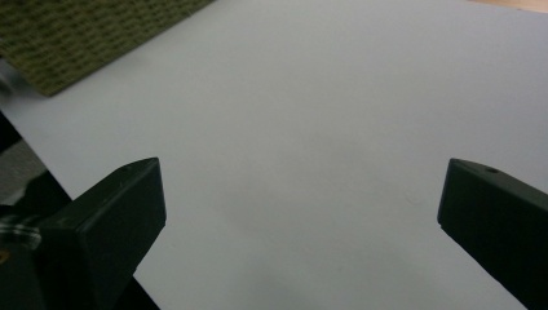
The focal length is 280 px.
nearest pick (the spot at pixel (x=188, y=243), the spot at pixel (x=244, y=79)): spot at pixel (x=188, y=243)
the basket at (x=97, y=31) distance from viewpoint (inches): 14.6
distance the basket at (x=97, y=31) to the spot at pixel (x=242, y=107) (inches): 9.3
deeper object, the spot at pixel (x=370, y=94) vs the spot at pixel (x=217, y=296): spot at pixel (x=370, y=94)
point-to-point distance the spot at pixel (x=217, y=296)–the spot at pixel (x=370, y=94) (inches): 9.3
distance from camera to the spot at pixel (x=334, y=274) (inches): 7.7
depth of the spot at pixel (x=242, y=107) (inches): 12.2
